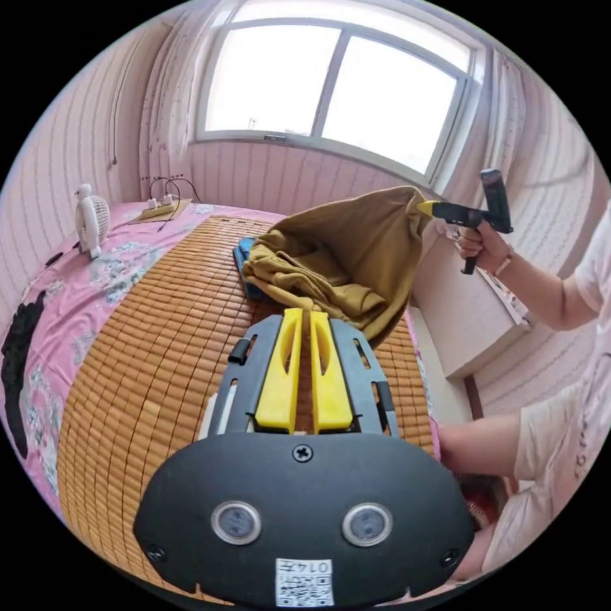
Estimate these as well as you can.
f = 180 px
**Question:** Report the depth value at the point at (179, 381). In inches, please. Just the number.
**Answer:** 13.5

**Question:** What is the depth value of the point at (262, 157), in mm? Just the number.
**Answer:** 1241

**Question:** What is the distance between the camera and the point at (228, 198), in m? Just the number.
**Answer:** 1.482

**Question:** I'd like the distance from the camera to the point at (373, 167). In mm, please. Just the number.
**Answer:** 1194

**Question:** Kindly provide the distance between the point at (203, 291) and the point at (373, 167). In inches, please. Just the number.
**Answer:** 60.2

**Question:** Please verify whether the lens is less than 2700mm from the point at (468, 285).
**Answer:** yep

